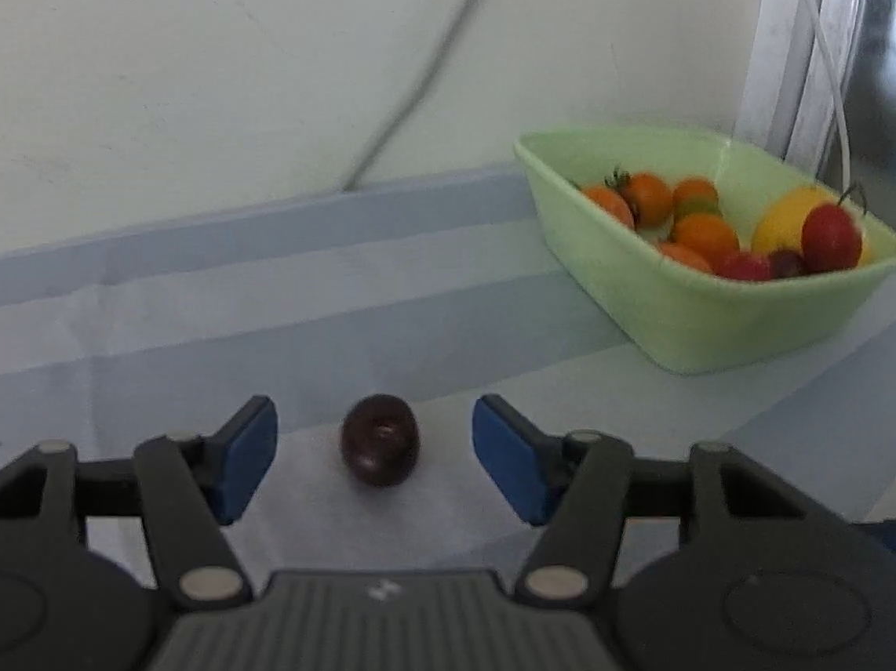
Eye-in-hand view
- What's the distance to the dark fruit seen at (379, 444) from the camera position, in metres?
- 0.157 m
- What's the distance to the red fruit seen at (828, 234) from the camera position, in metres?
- 0.179 m
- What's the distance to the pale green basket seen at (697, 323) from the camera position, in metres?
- 0.186 m
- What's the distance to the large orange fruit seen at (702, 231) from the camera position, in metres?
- 0.252 m
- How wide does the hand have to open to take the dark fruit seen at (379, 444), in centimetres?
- 2.2 cm
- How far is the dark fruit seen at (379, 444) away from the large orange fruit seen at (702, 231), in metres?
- 0.193 m
